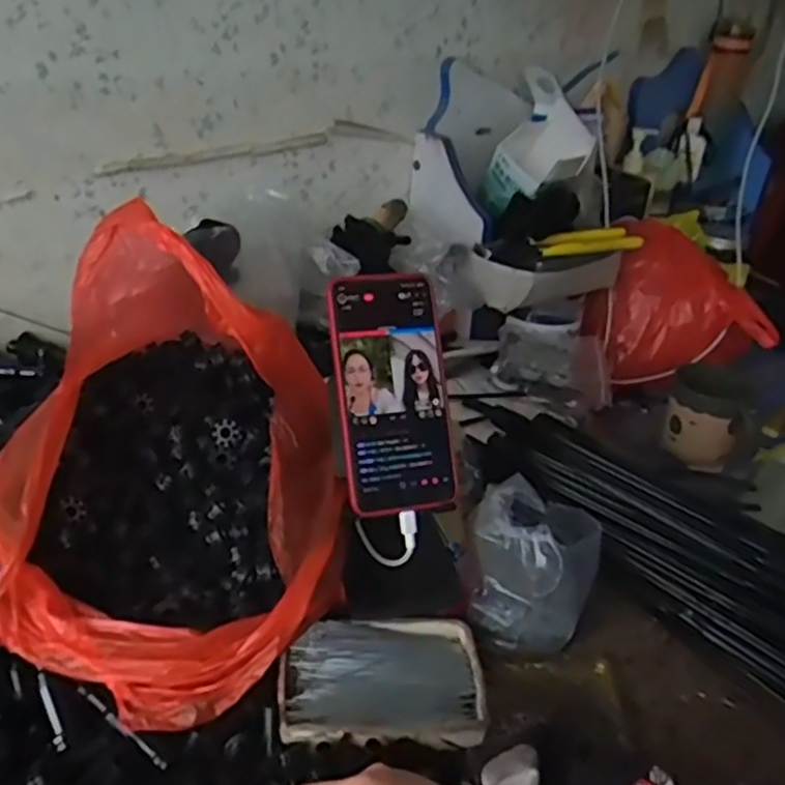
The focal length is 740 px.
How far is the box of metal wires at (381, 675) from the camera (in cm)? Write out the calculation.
Opposite edges: (277, 685), (484, 685)
Real size parallel to the image plane ~ 13.3 cm
Size in the image = 484 - 277 = 207 px
Depth = focal length * real size / size in the image = 740 * 13.3 / 207 = 47.5 cm
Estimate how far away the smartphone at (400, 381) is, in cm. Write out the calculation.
Opposite edges: (378, 274), (405, 511)
Real size parallel to the image plane ~ 16.4 cm
Size in the image = sqrt((405 - 378)**2 + (511 - 274)**2) = 239 px
Depth = focal length * real size / size in the image = 740 * 16.4 / 239 = 50.8 cm
